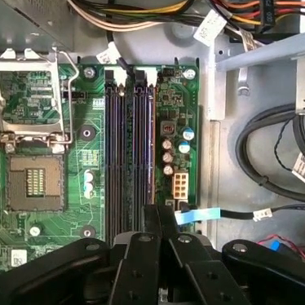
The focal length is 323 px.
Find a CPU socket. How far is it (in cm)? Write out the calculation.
Pixel: (33, 180)
Edges: (8, 183), (64, 183)
Size in the image = 64 − 8 = 56 px
Actual size ≈ 4.0 cm
Distance from the camera = focal length × actual size / size in the image = 323 × 4.0 / 56 = 23.1 cm
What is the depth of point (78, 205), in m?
0.239
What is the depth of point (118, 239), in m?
0.120
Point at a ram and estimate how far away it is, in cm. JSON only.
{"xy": [150, 152], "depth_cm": 21.3}
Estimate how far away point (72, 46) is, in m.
0.235
